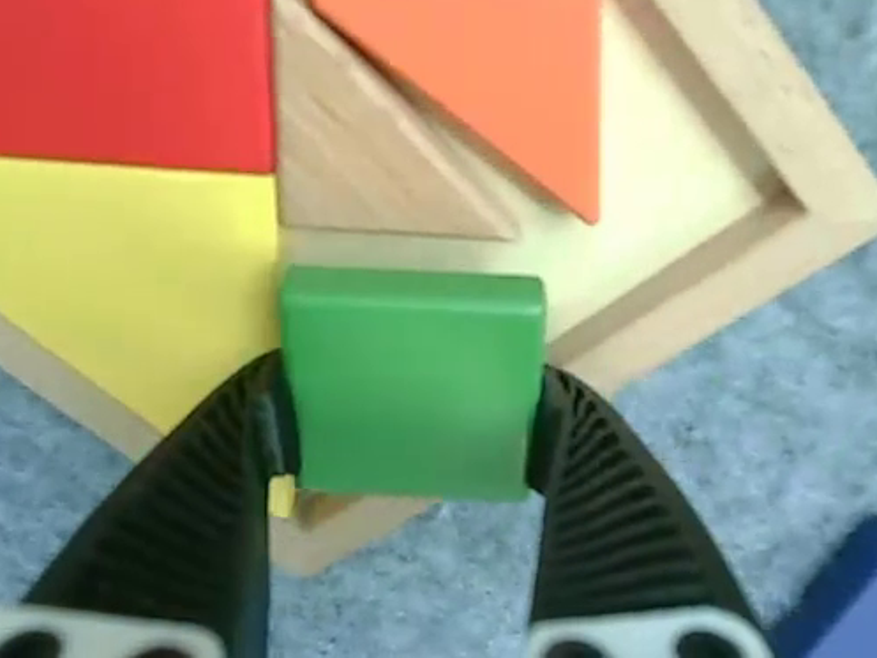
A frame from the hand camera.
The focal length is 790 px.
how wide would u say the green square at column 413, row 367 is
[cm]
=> The physical width of the green square at column 413, row 367 comes out to 3.5 cm.
